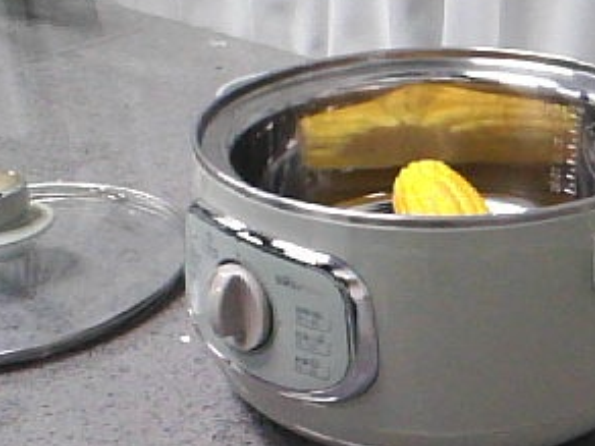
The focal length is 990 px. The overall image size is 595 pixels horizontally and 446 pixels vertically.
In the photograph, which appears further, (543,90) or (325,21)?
(325,21)

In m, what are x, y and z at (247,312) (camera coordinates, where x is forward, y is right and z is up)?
(0.434, -0.022, -0.039)

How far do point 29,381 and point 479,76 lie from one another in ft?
0.991

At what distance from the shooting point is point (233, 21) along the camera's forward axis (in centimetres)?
121.1

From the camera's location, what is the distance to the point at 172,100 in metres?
0.973

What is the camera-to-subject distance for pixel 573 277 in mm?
395

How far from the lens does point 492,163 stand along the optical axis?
1.912 ft

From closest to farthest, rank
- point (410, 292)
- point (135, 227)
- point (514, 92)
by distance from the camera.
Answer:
point (410, 292) → point (514, 92) → point (135, 227)

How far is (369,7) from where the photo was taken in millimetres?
1016

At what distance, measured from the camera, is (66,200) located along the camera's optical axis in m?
0.761

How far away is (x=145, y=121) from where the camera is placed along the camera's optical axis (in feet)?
3.021

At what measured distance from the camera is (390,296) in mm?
397

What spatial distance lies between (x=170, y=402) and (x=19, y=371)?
0.093 meters

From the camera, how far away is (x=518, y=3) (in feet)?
2.855

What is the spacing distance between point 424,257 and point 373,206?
0.688 ft

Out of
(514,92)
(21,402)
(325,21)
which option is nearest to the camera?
(21,402)

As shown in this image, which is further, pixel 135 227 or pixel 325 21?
pixel 325 21

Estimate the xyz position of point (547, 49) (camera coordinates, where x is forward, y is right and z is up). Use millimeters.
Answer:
(868, 219, 152)

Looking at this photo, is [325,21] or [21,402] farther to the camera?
[325,21]

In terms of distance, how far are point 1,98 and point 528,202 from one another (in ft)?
2.006

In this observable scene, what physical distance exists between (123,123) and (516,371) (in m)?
0.586

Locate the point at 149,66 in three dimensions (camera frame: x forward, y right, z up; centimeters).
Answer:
(109.3, -15.6, 16.6)

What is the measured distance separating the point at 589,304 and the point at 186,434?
209 mm
